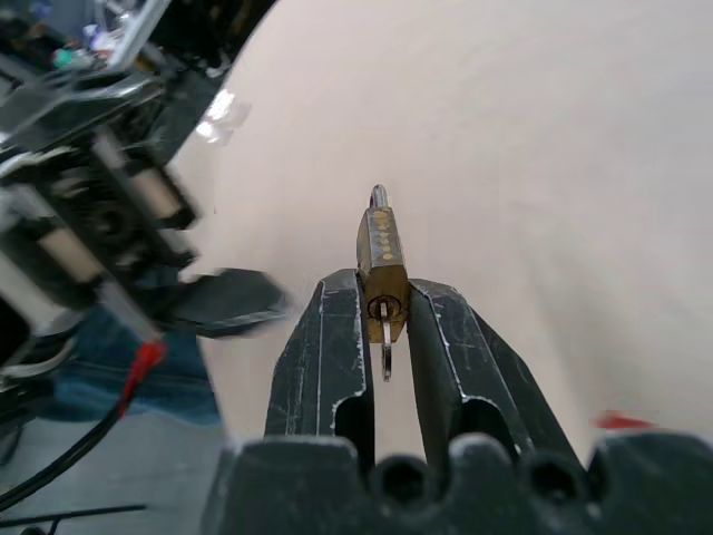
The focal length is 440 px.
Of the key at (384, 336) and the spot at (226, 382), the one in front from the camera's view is the key at (384, 336).
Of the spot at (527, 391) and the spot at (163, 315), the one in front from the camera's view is the spot at (527, 391).
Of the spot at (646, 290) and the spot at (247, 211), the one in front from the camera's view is the spot at (646, 290).
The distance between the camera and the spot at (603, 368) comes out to 15.1 centimeters.
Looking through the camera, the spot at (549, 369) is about 16.2 centimeters away.
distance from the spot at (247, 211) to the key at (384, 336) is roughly 28.8 centimeters
